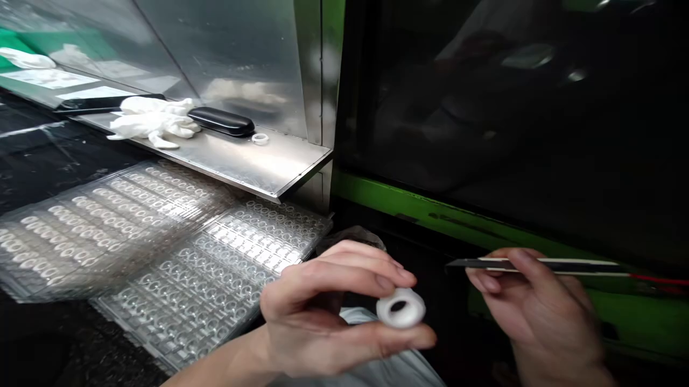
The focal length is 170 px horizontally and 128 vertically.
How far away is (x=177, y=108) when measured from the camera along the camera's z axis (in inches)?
12.29

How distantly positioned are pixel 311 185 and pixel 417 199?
1.099 ft

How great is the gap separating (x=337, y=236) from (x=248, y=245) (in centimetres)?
48.6

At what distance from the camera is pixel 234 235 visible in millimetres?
513

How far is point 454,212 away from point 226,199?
751 millimetres

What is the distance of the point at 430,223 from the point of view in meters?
0.616

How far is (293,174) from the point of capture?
9.72 inches

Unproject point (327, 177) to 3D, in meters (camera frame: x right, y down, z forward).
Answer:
(-0.032, -0.053, 0.380)

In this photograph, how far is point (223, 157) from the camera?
0.874 ft

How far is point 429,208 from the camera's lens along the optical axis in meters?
0.551

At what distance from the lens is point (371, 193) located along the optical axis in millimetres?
601

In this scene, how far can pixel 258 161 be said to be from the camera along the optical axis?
0.868 feet

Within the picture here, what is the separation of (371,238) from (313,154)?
2.391 feet

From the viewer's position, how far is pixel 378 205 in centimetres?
64.9

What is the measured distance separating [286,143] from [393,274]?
30.7cm

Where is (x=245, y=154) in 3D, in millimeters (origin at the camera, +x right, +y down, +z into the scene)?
(-159, -88, 276)

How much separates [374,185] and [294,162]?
344 millimetres

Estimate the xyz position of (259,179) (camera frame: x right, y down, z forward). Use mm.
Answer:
(-116, -29, 236)
